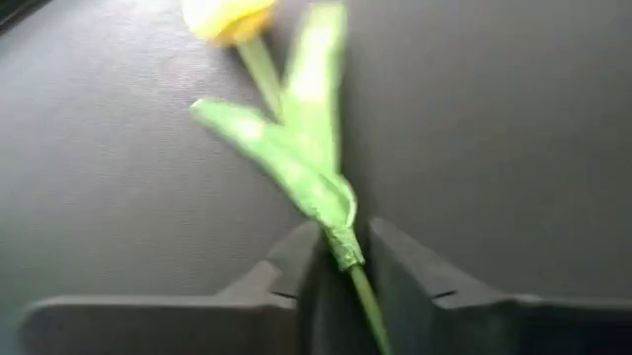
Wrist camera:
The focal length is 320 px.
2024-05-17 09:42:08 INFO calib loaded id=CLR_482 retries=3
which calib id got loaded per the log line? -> CLR_482
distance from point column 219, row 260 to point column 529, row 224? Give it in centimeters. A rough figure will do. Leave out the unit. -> 10
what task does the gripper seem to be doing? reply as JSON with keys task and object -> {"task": "grasping or positioning to grasp by the stem", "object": "artificial flower"}
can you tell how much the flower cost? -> No, the photo doesn't show what it cost.
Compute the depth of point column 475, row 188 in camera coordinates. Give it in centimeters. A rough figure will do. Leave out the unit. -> 10
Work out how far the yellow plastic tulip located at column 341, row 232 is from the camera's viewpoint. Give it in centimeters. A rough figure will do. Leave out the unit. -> 10
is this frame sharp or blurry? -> It's fairly soft and blurry overall.
